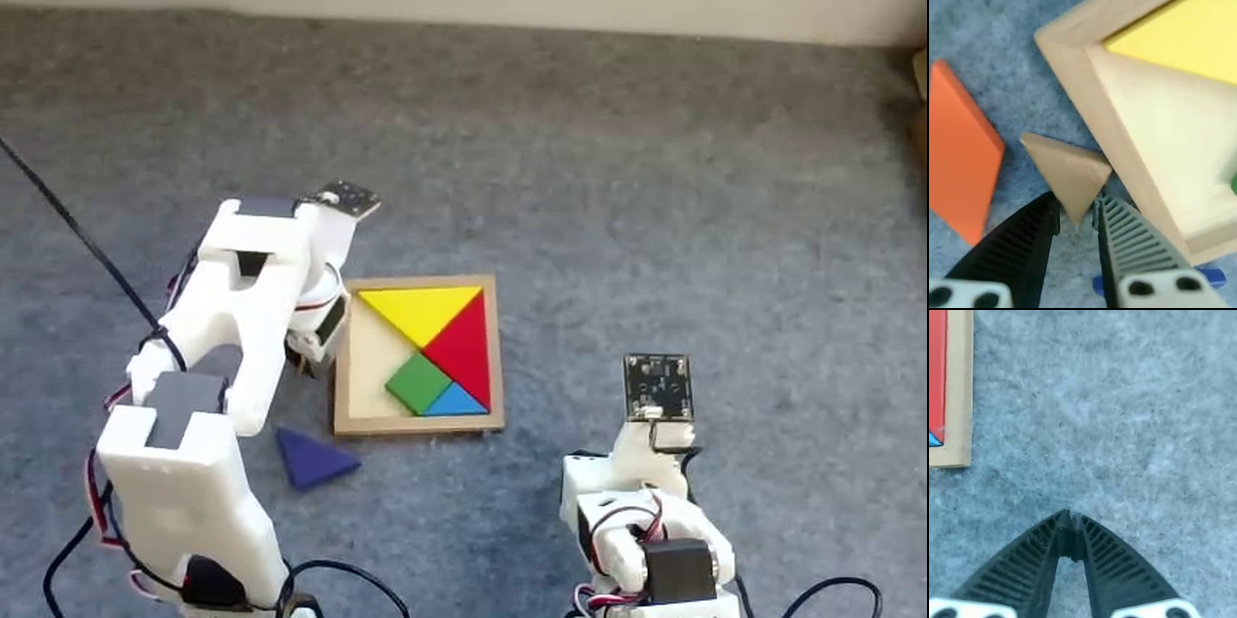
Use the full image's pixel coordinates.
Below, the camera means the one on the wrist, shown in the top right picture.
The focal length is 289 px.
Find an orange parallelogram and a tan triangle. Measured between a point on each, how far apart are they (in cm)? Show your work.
Orange parallelogram: pixel (956, 151), depth: about 9.5 cm
Tan triangle: pixel (1067, 172), depth: about 10.4 cm
Offset in the image plane: about 3.7 cm
Depth offset = 10.4 - 9.5 = 0.9 cm
Straight-line distance = sqrt(offset in the image plane^2 + depth offset^2) = sqrt(3.7^2 + 0.9^2) = 3.8 cm
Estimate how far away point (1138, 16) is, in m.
0.074
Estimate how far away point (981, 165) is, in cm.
9.8
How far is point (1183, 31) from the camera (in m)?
0.076
